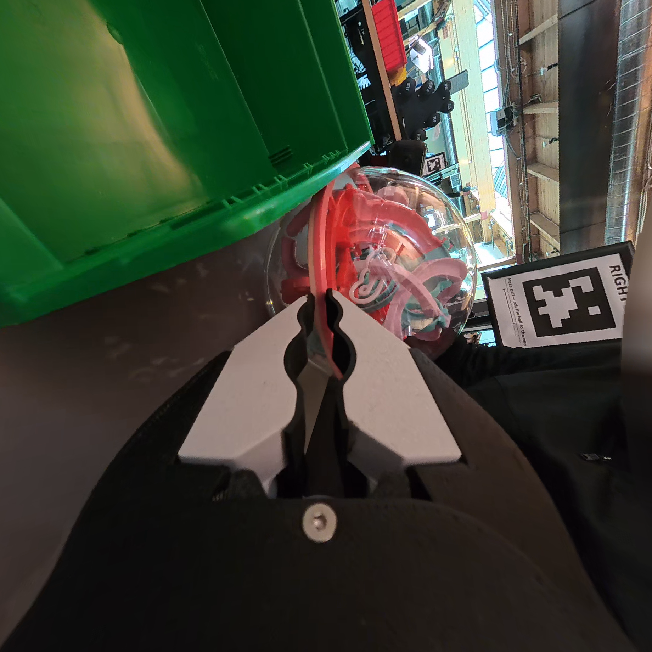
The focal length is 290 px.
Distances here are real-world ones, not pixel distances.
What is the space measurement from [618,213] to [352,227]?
459.5cm

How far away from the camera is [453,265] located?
17.5 cm

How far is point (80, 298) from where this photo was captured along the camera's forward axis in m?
0.06

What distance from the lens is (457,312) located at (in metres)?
0.19

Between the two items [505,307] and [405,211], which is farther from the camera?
[505,307]

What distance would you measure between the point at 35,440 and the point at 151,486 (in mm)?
75

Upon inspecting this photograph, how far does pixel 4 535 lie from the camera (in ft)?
0.28

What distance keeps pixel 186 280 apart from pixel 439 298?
0.15m

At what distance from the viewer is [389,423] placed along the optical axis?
7.1cm

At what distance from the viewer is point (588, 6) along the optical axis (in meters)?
2.78

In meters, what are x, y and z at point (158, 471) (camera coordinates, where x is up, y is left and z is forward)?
(-0.031, 0.036, 0.060)

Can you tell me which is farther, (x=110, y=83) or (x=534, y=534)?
(x=110, y=83)

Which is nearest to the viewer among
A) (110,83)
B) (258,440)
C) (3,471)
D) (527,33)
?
(258,440)

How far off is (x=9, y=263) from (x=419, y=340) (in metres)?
0.17

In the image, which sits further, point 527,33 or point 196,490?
point 527,33

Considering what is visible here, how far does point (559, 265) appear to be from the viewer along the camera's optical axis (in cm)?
73.3

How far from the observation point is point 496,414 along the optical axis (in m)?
0.38

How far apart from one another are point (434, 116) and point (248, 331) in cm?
193.6

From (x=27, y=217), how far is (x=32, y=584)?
12.6 cm

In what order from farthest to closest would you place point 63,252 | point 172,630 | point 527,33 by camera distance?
point 527,33
point 63,252
point 172,630

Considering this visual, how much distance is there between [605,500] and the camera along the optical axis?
10.27 inches

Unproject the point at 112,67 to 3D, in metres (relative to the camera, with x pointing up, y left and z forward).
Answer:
(0.139, 0.115, 0.151)

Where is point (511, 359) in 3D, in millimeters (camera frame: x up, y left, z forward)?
(-57, -314, 491)
